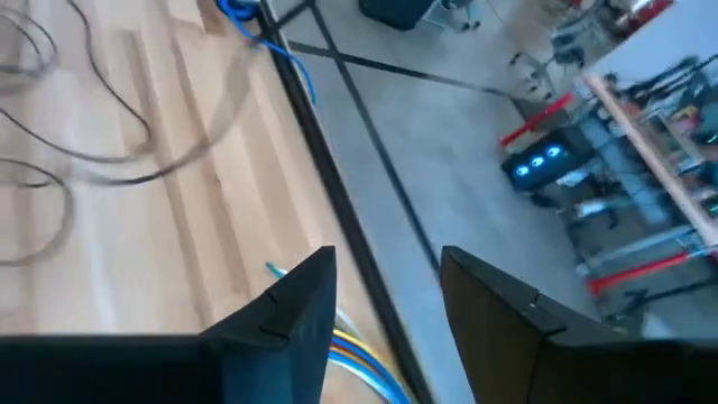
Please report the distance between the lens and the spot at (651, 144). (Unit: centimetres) Approx. 228.6 cm
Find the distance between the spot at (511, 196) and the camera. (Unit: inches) Approx. 100.5 in
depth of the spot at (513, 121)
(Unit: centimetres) Approx. 325.2 cm
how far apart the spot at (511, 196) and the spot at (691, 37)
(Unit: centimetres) Approx. 268.4 cm
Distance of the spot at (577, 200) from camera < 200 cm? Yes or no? No
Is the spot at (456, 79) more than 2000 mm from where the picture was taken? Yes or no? Yes
